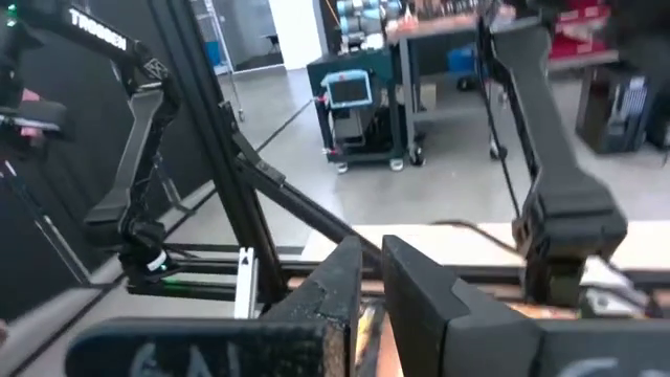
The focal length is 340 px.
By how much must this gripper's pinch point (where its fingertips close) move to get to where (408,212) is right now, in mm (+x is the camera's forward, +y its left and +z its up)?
(1959, -434, -111)

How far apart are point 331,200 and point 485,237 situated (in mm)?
1866

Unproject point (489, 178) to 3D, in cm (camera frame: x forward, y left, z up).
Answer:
(221.8, -101.0, 8.1)

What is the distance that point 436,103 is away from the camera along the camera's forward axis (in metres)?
2.65

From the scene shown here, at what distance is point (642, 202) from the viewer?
1755 millimetres

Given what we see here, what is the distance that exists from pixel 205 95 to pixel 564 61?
3.64 m

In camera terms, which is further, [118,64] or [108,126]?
[108,126]

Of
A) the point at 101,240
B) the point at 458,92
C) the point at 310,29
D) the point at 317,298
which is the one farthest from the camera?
the point at 310,29

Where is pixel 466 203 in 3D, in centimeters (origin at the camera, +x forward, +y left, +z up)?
(202.8, -78.4, -7.7)

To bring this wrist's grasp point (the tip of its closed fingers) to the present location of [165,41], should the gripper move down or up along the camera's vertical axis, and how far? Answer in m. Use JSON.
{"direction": "up", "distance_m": 0.166}

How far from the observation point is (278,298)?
1.554 ft

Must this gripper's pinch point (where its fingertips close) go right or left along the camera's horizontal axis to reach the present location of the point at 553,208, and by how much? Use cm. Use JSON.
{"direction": "right", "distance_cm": 19.6}

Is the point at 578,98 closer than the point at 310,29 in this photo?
Yes

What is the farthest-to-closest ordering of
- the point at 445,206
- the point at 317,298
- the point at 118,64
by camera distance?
1. the point at 445,206
2. the point at 118,64
3. the point at 317,298

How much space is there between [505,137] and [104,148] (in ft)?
9.39

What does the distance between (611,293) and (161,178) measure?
263.4 cm

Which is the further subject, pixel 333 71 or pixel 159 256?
pixel 333 71

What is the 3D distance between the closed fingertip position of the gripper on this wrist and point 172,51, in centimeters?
32.3

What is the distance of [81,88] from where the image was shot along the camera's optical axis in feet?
6.42

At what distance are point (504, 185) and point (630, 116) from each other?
0.90 m

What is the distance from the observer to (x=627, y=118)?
2102 mm

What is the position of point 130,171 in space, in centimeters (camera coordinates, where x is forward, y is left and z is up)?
(52.7, 32.3, 3.1)

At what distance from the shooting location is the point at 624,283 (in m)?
0.38

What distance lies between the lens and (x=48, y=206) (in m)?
1.80

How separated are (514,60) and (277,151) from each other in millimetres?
3104

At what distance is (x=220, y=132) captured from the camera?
0.36m

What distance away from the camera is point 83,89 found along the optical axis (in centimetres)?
197.0
